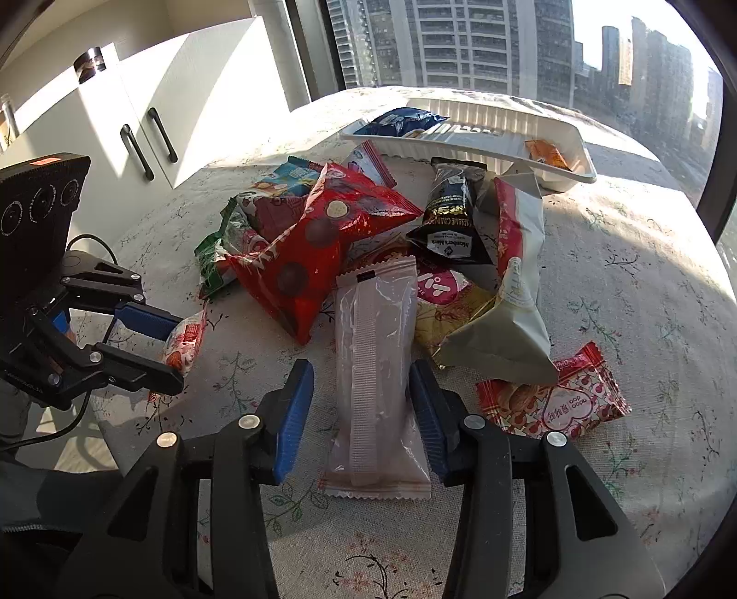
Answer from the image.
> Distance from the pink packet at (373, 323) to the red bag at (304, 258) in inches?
Roughly 1.9 inches
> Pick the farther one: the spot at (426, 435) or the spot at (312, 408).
The spot at (312, 408)
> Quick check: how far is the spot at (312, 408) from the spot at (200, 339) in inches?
Roughly 2.5 inches
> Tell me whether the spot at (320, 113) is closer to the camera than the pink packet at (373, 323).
No
